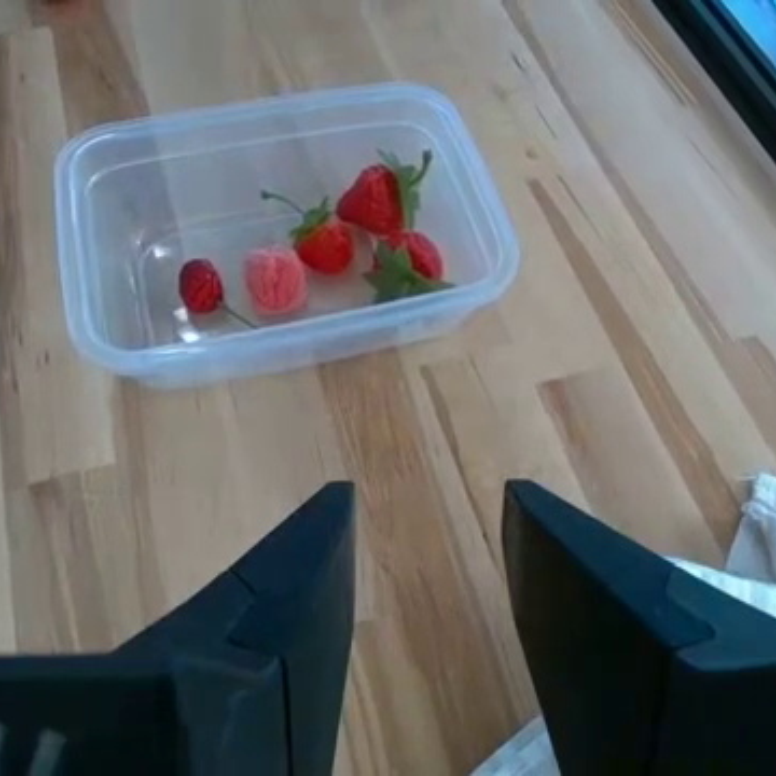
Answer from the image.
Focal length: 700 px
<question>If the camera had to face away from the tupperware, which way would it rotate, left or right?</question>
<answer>right</answer>
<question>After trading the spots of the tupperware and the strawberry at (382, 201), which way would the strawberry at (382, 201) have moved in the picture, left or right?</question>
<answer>left</answer>
